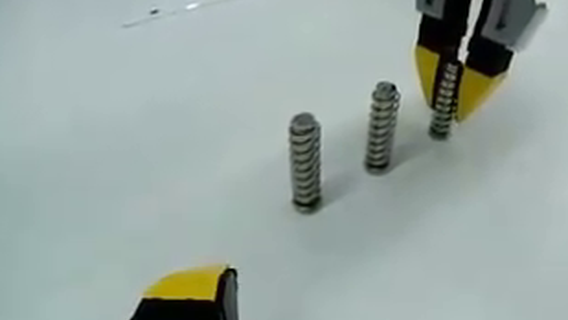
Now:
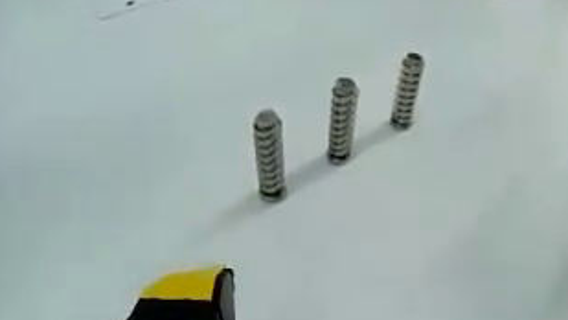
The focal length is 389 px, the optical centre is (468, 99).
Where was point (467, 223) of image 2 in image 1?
[512, 233]
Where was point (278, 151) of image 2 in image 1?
[315, 158]
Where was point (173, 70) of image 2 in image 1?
[200, 78]
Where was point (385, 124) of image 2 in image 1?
[424, 132]
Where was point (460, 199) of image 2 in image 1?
[503, 208]
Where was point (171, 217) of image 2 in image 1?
[198, 226]
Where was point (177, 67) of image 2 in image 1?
[204, 74]
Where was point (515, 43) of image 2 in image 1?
[548, 53]
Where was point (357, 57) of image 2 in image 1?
[391, 67]
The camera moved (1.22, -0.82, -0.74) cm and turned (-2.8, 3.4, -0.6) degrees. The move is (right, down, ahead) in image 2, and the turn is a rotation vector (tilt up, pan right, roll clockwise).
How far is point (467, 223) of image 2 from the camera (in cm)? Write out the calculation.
Same point in image 1: (512, 233)
Lens distortion: too large to triangulate
Estimated depth ≈ 22.9 cm
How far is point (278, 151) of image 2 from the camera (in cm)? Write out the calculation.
Same point in image 1: (315, 158)
Lens distortion: too large to triangulate
Estimated depth ≈ 18.5 cm
